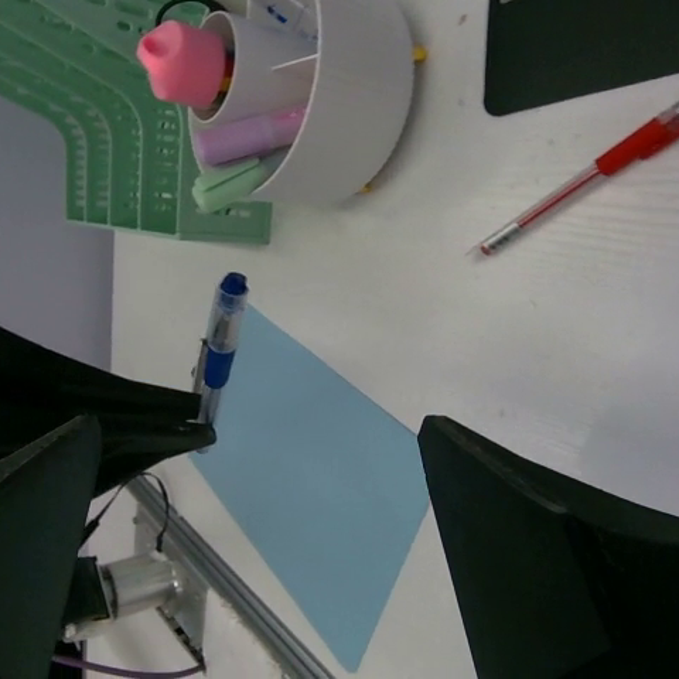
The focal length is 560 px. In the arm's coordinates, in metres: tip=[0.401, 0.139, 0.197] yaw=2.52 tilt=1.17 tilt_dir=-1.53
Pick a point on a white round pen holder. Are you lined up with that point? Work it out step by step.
White round pen holder: at (323, 113)
Spot straight below the gripper: (612, 381)
Gap right in the image: about -0.111 m
Gap up in the image: about 0.145 m
Image right, in the arm's axes = (cos(yaw), sin(yaw)) = (cos(2.52), sin(2.52)) = (-0.813, 0.582)
Image up, in the arm's axes = (-sin(yaw), cos(yaw)) = (-0.582, -0.813)
Move = gap right * image right + gap up * image up = -0.111 * (-0.813, 0.582) + 0.145 * (-0.582, -0.813) = (0.006, -0.182) m
Goal = tip + move = (0.401, 0.139) + (0.006, -0.182) = (0.407, -0.043) m
Length of the move = sqrt(0.006^2 + (-0.182)^2) = 0.182 m
Lined up (within 0.02 m)? 0.182 >= 0.02, so no
